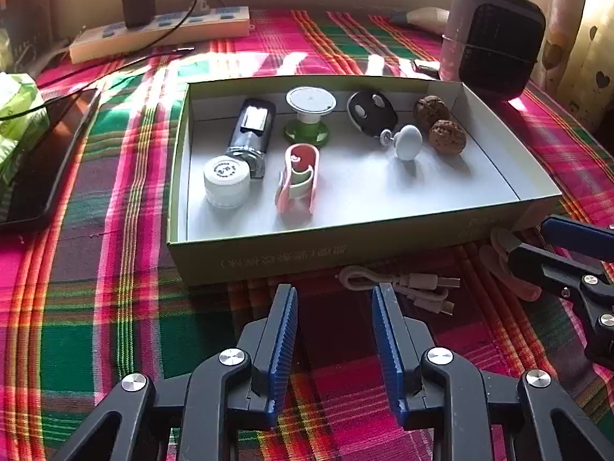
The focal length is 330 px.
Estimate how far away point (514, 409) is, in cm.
6.1
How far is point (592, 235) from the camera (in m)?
0.146
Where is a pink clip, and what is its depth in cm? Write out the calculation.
Pixel: (300, 177)
Edges: (280, 176), (316, 181)
Size in the image = √((316 − 280)² + (181 − 176)²) = 36 px
True size ≈ 2.1 cm
Distance from the camera = focal length × true size ÷ size in the image = 330 × 2.1 ÷ 36 = 19.2 cm
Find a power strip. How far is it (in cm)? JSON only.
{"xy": [222, 23], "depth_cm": 34.6}
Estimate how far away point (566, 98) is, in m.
0.763
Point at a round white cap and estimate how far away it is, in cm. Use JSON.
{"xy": [225, 175], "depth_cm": 17.5}
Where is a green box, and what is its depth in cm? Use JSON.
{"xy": [433, 201], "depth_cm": 21.4}
